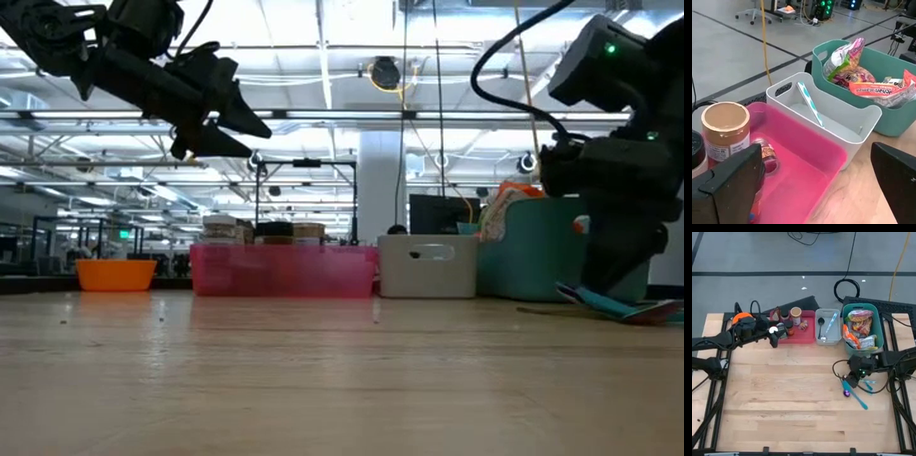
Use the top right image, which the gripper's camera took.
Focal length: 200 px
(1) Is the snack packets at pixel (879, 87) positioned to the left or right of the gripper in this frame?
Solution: Should be right.
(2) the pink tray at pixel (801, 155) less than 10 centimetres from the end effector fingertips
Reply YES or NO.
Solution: NO
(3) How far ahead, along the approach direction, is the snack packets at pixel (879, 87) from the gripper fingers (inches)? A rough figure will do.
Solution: About 11 inches.
